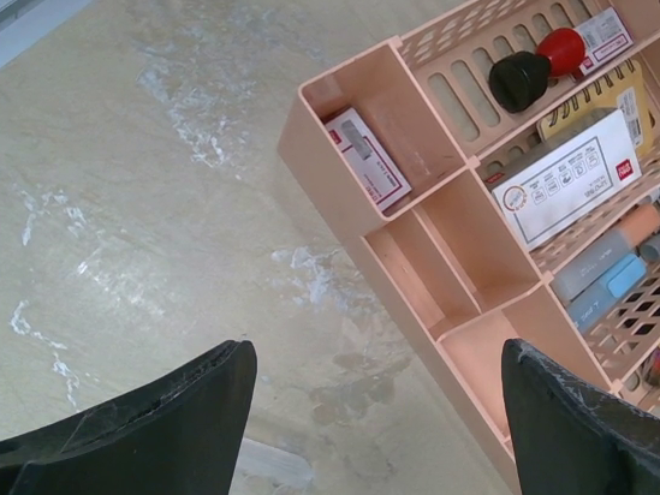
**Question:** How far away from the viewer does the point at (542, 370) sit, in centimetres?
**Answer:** ~10.8 cm

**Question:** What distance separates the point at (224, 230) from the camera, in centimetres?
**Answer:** ~34.0 cm

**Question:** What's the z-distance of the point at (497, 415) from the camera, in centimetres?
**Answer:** ~33.1 cm

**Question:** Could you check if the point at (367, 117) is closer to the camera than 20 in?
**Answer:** yes

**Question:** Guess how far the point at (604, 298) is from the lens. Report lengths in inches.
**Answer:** ~14.6 in

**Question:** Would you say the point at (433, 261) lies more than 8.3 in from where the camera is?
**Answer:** yes

